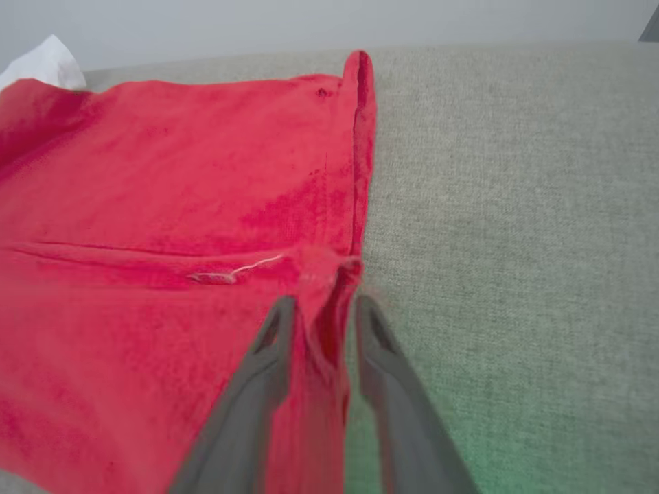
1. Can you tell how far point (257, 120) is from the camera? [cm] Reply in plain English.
I'd estimate 18.3 cm.
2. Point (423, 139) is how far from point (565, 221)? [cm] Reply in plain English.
7.6 cm or so.
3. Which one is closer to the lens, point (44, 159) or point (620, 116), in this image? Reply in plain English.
Point (620, 116) is nearer the lens.
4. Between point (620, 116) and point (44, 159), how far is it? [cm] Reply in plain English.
I'd say 32.4 cm.
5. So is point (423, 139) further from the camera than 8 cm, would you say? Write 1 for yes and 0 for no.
1
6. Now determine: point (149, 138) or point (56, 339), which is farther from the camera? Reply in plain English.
The farther one is point (149, 138).
